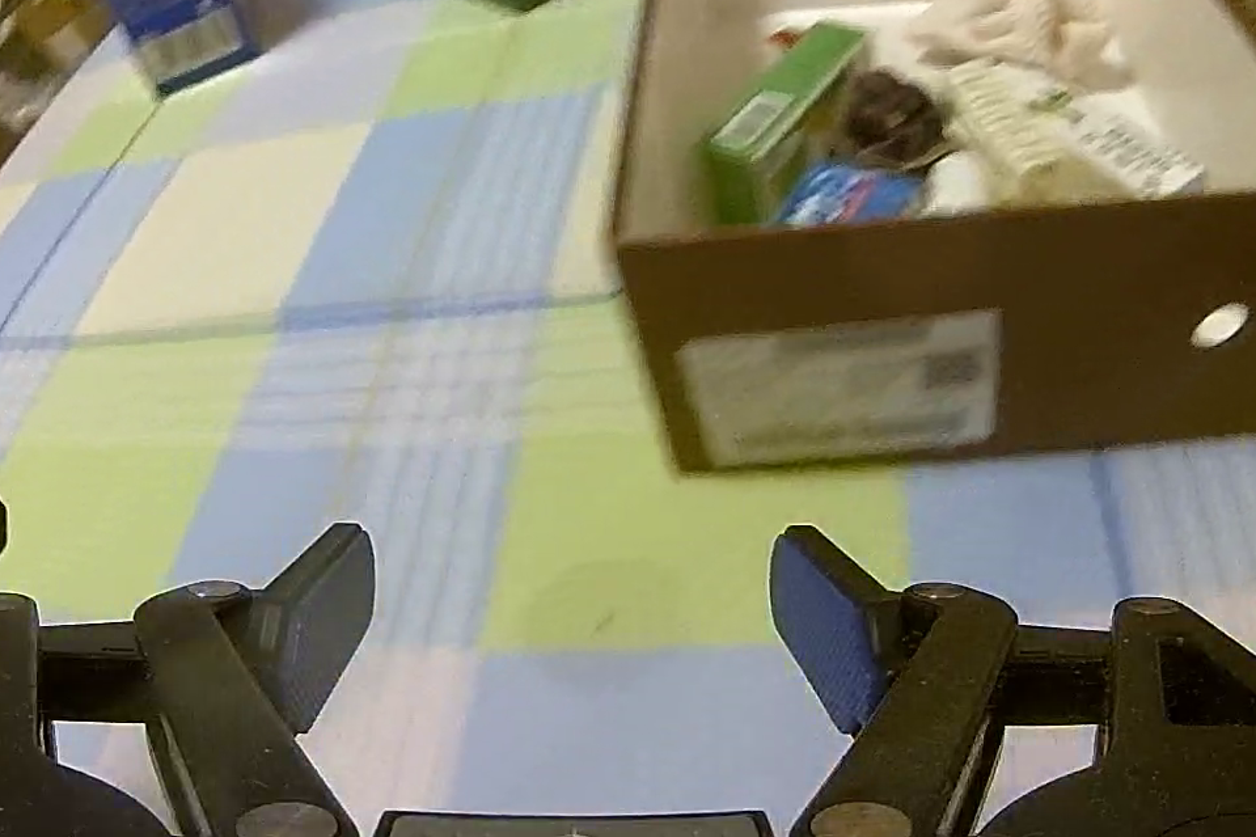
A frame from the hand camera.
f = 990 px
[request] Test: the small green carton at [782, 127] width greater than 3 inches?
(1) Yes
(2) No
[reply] 2
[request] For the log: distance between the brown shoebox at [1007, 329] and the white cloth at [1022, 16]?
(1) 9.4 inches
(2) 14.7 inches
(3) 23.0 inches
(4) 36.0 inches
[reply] 1
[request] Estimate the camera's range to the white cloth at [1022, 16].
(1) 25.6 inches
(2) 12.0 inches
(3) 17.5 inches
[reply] 3
